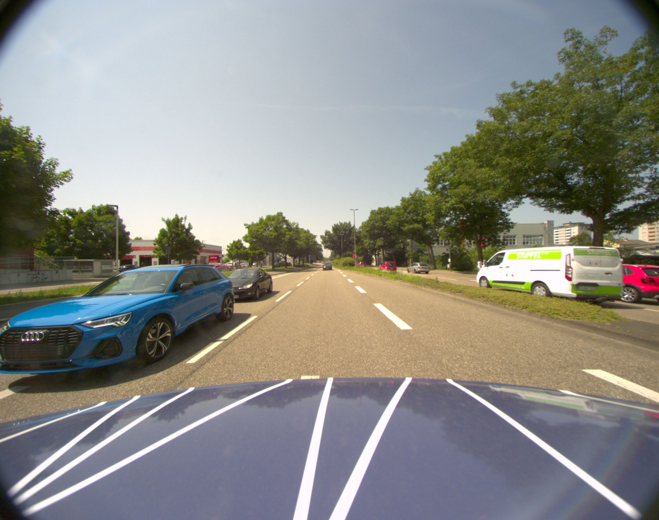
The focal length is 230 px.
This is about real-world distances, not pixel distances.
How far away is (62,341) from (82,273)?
28.2 meters

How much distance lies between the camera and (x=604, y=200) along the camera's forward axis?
14.5m

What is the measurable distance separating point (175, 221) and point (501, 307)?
126 ft

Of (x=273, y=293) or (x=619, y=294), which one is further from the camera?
(x=273, y=293)

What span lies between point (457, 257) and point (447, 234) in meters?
11.6

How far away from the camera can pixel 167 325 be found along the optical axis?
4031 millimetres

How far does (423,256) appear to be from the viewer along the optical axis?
196ft

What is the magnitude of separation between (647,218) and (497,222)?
9.53 metres

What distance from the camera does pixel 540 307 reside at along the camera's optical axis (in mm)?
5896

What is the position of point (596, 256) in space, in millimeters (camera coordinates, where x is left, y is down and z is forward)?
(-7546, -187, 6567)

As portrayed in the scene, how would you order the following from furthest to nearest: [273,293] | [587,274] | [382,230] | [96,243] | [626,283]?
[382,230]
[96,243]
[273,293]
[587,274]
[626,283]

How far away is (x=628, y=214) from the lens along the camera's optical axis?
14.2 metres

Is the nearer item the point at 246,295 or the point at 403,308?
the point at 403,308

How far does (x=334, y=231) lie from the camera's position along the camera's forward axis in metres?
76.6

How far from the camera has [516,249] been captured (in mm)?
68459

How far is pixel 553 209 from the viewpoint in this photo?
2029cm

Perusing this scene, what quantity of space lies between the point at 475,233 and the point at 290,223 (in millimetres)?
29585

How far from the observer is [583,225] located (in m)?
16.5

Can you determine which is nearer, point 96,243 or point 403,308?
point 403,308

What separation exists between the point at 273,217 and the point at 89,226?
22834 millimetres

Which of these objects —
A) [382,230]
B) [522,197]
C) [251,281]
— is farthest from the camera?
[382,230]

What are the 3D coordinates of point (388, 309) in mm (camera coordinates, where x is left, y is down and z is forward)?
(-1921, 1585, 7750)

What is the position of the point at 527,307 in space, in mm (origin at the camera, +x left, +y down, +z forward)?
(-5139, 1184, 6054)
